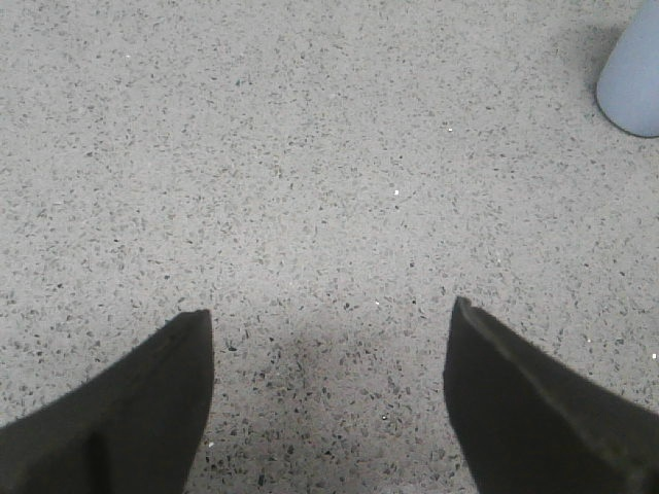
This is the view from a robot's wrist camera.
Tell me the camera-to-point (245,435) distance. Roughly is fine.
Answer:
0.21 m
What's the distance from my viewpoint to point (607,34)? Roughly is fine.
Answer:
0.35 m
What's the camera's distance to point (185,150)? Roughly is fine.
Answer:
0.27 m
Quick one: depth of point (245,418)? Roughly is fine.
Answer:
0.22 m
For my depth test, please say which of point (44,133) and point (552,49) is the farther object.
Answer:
point (552,49)
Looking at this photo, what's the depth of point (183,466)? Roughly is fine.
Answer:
0.10 m
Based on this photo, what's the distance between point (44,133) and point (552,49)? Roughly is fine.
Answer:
0.31 m
